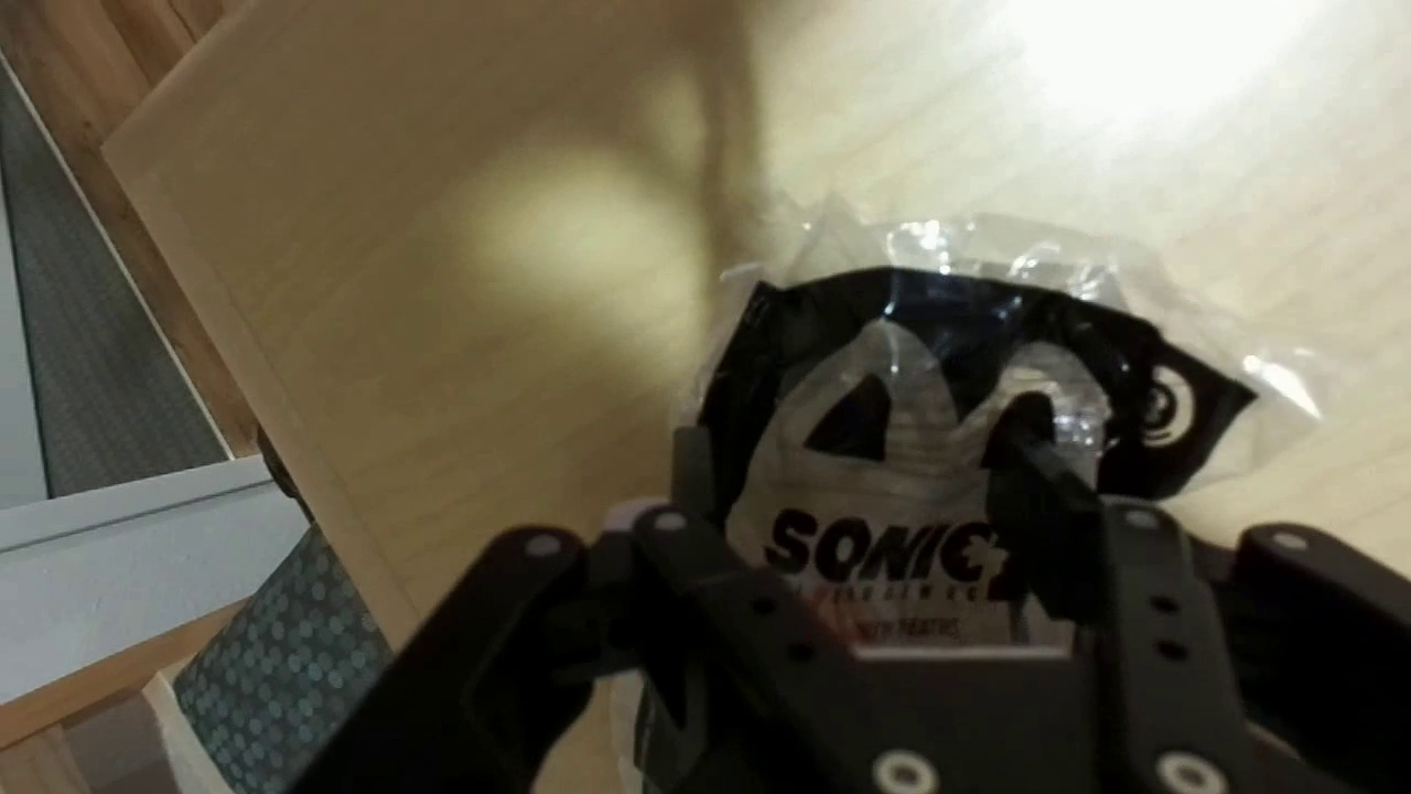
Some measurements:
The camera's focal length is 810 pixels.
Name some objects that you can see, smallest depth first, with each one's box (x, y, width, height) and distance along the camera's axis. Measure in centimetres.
- black clear plastic bag: [614, 200, 719, 591]; 15.9 cm
- gray rug: [0, 74, 226, 423]; 131.3 cm

